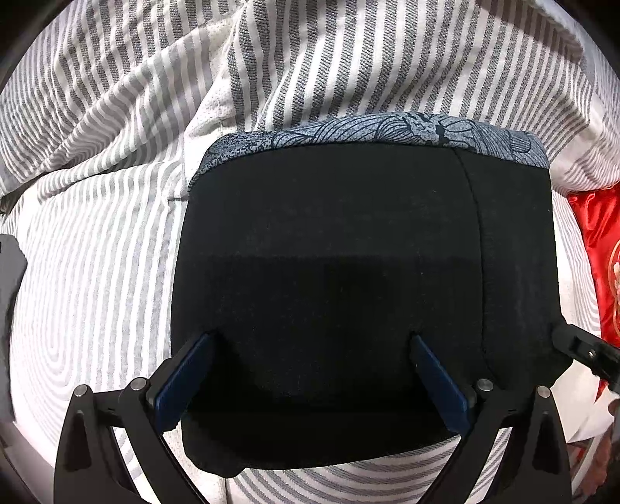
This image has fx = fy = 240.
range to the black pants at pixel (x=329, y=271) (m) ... 0.117
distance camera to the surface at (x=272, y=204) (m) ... 0.130
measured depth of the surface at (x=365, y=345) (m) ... 0.106
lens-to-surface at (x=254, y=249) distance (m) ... 0.125
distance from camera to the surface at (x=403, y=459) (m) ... 0.094
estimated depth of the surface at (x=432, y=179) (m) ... 0.126
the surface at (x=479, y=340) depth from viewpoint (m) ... 0.103
